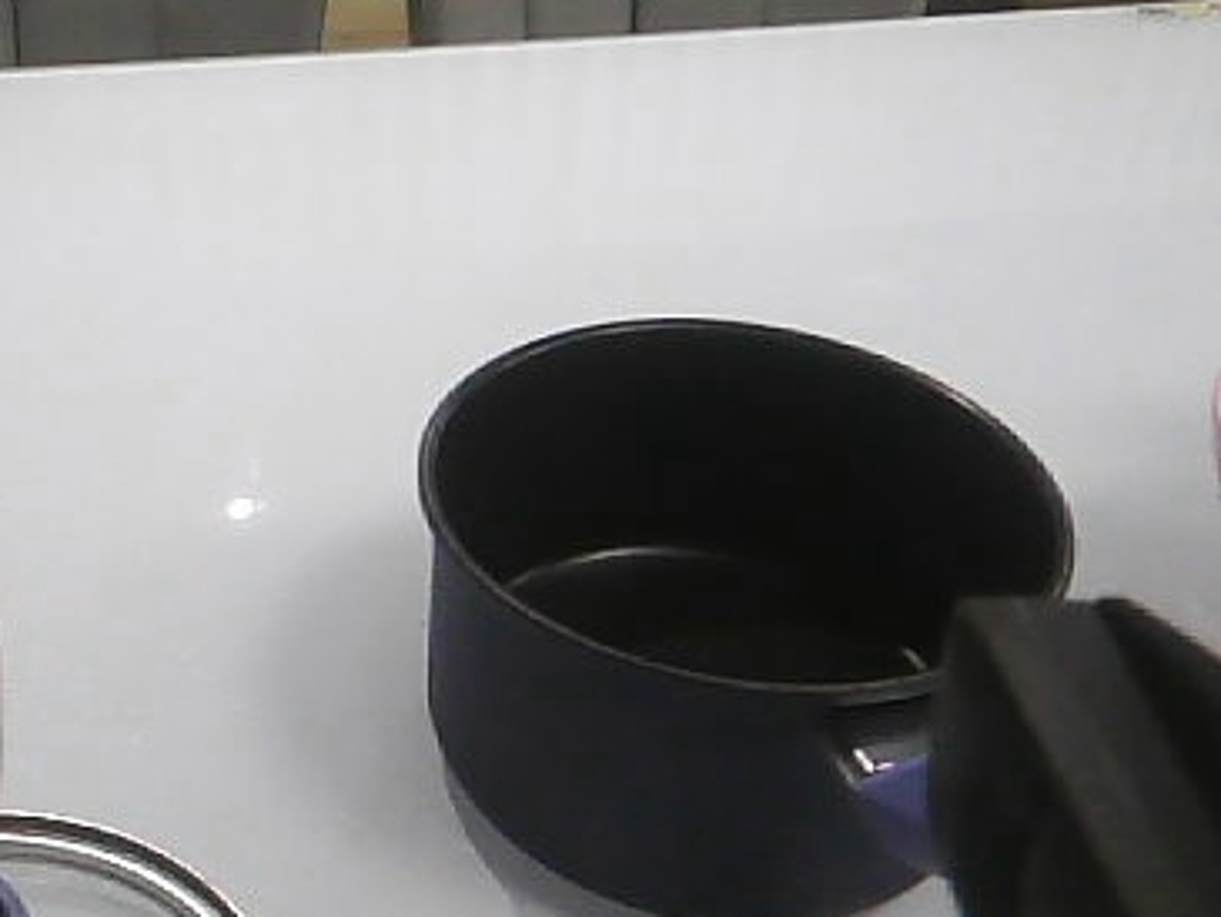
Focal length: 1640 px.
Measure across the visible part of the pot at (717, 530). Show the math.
Real size ≈ 17.4 cm
Edges: (563, 876), (828, 339)
Apparent size = √((828 - 563)² + (876 - 339)²) = 599 px
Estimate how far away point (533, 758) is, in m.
0.412
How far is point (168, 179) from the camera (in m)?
0.790
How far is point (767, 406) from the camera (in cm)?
50.9
